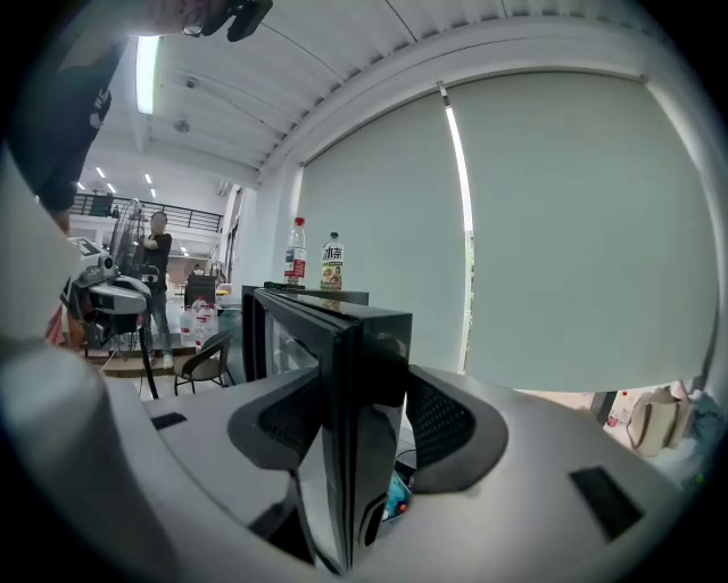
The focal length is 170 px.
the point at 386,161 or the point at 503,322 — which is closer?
the point at 503,322

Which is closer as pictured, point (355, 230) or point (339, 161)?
point (355, 230)

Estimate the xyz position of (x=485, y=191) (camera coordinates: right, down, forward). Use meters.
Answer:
(0.602, -0.473, 0.723)

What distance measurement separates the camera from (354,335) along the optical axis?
0.289 ft

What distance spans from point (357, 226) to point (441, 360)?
1.058m

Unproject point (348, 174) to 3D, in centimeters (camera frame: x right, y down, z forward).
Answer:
(-17.0, -95.2, 135.2)

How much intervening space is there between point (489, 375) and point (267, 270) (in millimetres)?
2124

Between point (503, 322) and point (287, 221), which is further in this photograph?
point (287, 221)

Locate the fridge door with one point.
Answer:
[367,341]

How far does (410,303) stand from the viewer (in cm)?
97.9

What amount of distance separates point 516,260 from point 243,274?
329.0 centimetres

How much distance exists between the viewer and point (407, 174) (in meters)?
1.005

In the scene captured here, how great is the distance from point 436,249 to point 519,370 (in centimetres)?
73.9

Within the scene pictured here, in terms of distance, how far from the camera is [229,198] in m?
5.243

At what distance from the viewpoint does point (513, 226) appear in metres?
0.647

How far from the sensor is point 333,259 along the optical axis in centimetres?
63.8

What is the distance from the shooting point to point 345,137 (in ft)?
4.668

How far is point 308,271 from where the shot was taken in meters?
1.644
